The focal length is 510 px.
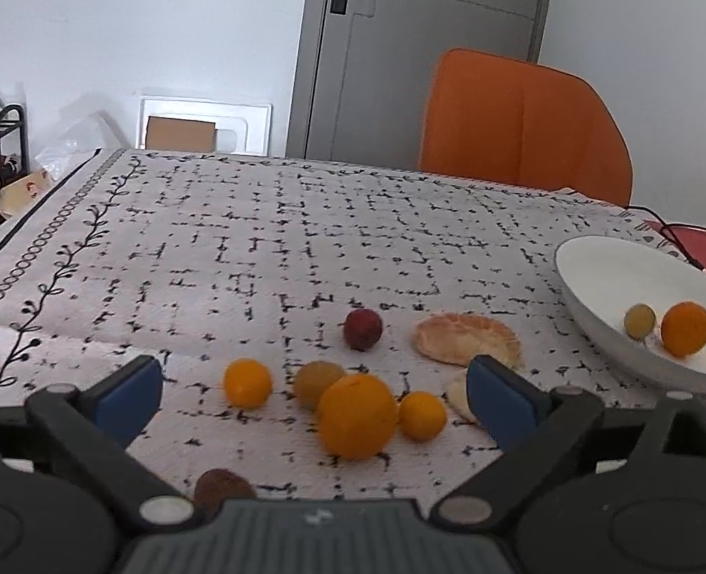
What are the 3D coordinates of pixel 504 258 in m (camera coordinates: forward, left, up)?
(0.436, -0.133, 0.023)

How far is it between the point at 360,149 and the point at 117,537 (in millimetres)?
1862

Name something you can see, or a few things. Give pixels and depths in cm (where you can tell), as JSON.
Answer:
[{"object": "greenish-brown fruit", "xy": [319, 383], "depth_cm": 24.6}, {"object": "orange chair", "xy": [525, 125], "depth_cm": 90.4}, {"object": "brown fruit", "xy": [223, 489]}, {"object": "red plum", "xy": [362, 328], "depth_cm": 29.7}]

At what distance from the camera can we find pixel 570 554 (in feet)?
0.171

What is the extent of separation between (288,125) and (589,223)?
1389 millimetres

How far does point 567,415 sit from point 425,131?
29.37 inches

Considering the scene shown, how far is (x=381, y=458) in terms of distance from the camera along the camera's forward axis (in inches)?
9.26

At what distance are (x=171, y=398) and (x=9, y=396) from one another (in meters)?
0.085

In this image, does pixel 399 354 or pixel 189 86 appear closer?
pixel 399 354

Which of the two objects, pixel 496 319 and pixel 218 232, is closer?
pixel 496 319

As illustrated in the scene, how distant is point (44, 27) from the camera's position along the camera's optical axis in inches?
55.66

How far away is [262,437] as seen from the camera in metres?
0.233

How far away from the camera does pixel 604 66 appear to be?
134.8 centimetres

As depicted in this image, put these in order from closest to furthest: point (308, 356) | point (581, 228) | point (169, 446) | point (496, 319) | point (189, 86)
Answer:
point (169, 446), point (308, 356), point (496, 319), point (581, 228), point (189, 86)

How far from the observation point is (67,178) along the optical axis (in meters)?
0.444

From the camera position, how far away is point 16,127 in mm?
1499

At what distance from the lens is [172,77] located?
160.5cm

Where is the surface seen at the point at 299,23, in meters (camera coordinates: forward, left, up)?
(1.567, 0.173, 0.893)
